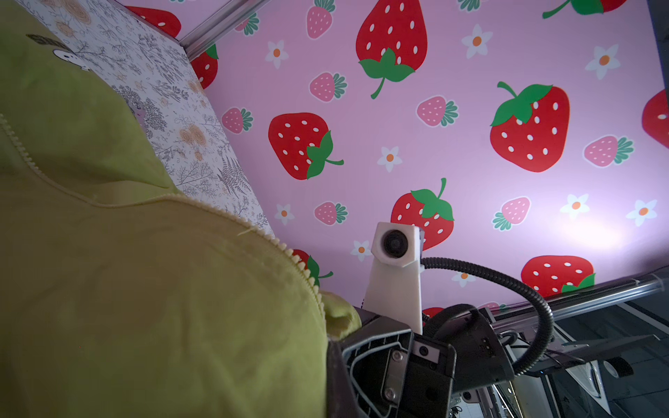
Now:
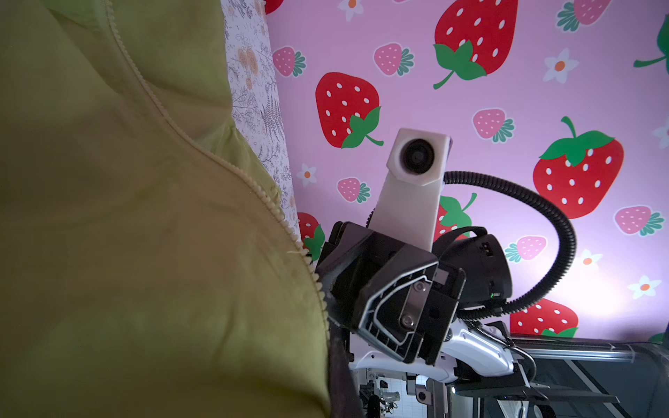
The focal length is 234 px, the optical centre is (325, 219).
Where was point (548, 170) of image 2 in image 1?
[503, 134]
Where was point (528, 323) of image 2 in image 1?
[544, 283]
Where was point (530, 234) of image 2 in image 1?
[512, 198]
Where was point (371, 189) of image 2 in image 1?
[347, 207]
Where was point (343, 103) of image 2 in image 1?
[296, 139]
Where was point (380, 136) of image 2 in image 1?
[338, 156]
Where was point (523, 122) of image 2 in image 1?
[464, 98]
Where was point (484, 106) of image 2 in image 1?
[423, 98]
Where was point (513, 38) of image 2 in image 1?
[426, 32]
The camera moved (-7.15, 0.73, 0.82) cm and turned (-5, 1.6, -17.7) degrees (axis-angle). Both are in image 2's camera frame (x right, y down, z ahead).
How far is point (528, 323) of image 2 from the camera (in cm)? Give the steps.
Same point in image 1: (544, 283)
Lens distortion: small, but non-square pixels can throw off triangulation
Depth by eye ~ 68.0 cm
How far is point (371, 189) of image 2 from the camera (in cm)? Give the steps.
Same point in image 1: (347, 207)
Lens distortion: small
With the camera's turn undone = (347, 207) rotated by (5, -1.6, 17.7) degrees = (346, 193)
Disparity in x = 346 - 371 = -25 px
Pixels from centre = 346 - 325 = 21 px
Depth = (focal length * move right - pixels from centre * move ahead) / disparity = (234 * (-7.15) - 21 * 0.82) / (-25) = (-1673.1 - 17.22) / (-25) = -1690.32 / (-25) = 67.6 cm
